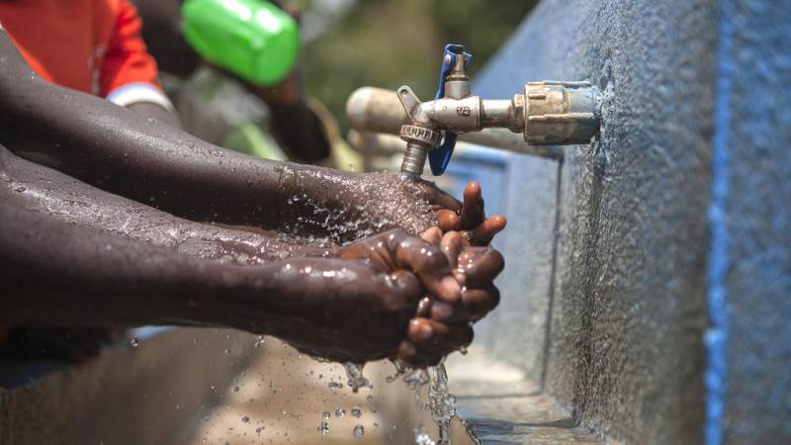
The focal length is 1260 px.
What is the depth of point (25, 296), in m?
0.681
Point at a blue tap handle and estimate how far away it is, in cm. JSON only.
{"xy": [450, 136], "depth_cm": 81.5}
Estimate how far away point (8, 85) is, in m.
0.839
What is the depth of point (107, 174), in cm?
84.7
